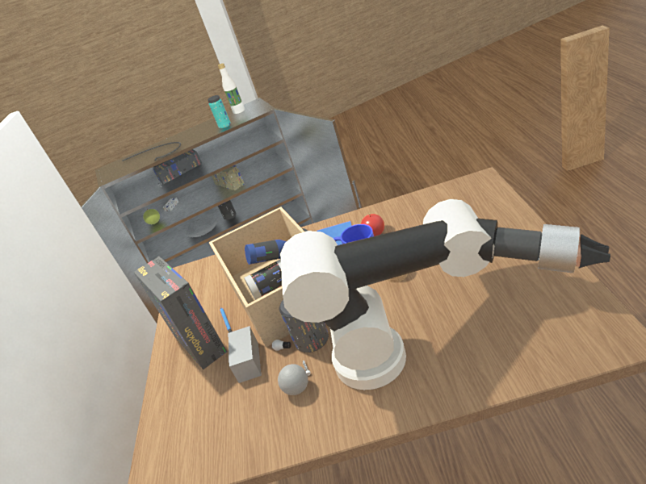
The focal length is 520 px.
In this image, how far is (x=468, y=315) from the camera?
1025 millimetres

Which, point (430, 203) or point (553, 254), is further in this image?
point (430, 203)

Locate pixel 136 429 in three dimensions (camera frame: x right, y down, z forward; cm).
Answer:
(-45.2, 45.4, 125.9)

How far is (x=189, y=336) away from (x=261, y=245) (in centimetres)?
27.0

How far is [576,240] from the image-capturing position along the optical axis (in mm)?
892

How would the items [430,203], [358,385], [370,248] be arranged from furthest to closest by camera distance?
1. [430,203]
2. [358,385]
3. [370,248]

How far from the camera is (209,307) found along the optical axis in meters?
1.27

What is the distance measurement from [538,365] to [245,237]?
2.417 ft

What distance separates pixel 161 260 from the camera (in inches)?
43.53

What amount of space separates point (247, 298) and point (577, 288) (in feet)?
2.36

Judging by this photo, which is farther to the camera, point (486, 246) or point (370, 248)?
point (486, 246)

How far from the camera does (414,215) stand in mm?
1341

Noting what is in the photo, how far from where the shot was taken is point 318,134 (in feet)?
7.34

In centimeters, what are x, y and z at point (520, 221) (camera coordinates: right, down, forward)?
(45.8, -4.8, 120.8)

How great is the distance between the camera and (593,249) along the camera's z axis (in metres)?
0.89

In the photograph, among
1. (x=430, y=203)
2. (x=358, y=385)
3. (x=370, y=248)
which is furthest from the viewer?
(x=430, y=203)

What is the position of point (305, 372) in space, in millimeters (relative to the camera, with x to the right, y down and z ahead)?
(-33, 244, 976)

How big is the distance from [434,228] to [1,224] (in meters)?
0.82

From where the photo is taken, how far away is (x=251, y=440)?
3.055 ft

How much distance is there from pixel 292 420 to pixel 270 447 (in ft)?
0.20

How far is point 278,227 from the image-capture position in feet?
4.39

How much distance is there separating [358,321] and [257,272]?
0.40 meters

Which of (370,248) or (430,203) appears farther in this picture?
(430,203)
